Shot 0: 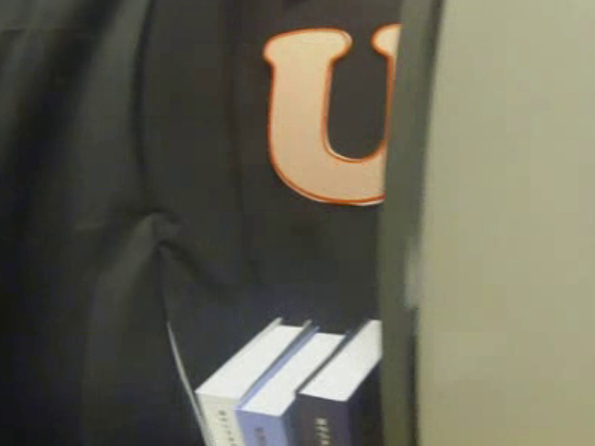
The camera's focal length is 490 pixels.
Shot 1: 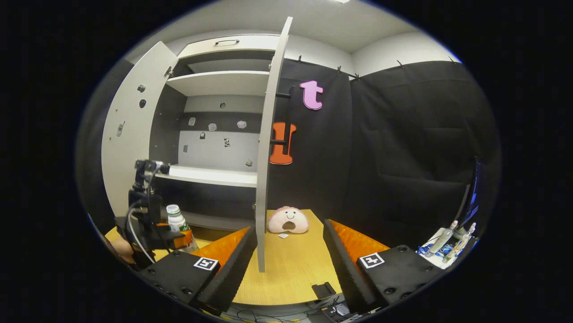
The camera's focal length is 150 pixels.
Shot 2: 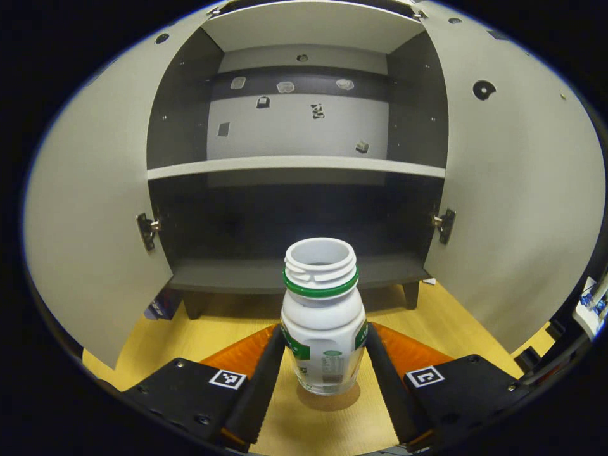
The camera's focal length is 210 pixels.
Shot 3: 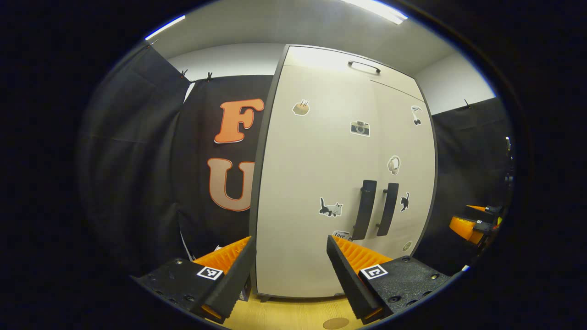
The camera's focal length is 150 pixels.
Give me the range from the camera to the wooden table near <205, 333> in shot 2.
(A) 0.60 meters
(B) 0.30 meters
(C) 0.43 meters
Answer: (B)
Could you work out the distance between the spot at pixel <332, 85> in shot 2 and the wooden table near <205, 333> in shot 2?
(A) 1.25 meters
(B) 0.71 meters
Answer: (B)
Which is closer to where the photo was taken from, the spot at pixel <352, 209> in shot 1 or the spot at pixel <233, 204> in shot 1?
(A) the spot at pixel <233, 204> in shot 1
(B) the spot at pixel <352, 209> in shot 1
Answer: (A)
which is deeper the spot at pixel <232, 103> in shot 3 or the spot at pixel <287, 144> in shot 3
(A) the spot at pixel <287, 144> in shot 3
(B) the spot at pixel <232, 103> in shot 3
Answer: (B)
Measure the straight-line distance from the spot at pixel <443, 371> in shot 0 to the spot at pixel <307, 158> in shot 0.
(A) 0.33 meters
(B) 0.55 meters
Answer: (B)
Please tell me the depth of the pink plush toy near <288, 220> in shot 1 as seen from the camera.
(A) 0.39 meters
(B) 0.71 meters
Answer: (B)
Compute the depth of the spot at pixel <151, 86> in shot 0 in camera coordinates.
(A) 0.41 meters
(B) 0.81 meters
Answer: (B)
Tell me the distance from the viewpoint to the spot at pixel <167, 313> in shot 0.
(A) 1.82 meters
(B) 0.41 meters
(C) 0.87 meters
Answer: (C)
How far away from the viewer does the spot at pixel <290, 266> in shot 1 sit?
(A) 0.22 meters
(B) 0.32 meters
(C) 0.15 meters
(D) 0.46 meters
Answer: (D)
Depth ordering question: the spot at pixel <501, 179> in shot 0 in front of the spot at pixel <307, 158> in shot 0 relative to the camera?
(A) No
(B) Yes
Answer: (B)
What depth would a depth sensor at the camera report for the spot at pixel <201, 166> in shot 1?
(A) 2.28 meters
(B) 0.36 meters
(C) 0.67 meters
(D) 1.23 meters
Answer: (C)
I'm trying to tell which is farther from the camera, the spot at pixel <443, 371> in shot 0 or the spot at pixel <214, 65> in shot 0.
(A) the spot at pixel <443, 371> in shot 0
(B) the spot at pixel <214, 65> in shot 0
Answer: (B)
